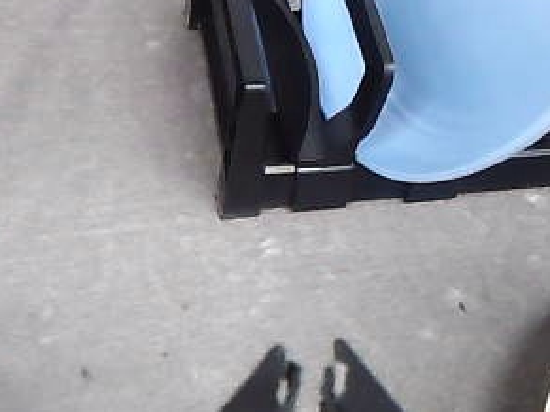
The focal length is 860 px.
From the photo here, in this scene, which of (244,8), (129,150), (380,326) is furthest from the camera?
(129,150)

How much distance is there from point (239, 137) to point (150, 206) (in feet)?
0.191

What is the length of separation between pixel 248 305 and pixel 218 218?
4.1 centimetres

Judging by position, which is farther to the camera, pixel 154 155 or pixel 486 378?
pixel 154 155

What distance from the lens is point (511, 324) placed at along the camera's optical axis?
0.344 metres

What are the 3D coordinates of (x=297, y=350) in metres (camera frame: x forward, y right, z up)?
(0.324, 0.009, -0.054)

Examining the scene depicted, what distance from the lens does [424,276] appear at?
0.350 meters

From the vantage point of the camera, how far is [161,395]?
1.008 feet

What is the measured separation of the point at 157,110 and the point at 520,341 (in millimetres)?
181

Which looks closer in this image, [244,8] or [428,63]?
[244,8]

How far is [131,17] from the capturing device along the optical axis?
0.408 m

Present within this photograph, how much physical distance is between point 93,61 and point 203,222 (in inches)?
3.84

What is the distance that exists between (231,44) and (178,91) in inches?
3.16

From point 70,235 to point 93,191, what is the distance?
0.022 meters

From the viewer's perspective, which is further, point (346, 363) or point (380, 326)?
point (380, 326)

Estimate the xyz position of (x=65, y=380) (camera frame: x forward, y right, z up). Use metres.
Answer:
(0.306, -0.073, -0.061)

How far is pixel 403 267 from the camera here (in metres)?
0.352

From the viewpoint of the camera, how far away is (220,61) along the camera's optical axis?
356 millimetres

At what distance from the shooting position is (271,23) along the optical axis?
38.6cm

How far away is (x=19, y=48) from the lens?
1.271 feet

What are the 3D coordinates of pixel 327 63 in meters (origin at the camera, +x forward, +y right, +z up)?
(0.379, 0.024, 0.064)

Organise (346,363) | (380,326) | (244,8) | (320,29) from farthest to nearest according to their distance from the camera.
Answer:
(320,29) > (380,326) > (244,8) > (346,363)

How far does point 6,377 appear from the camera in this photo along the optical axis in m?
0.304
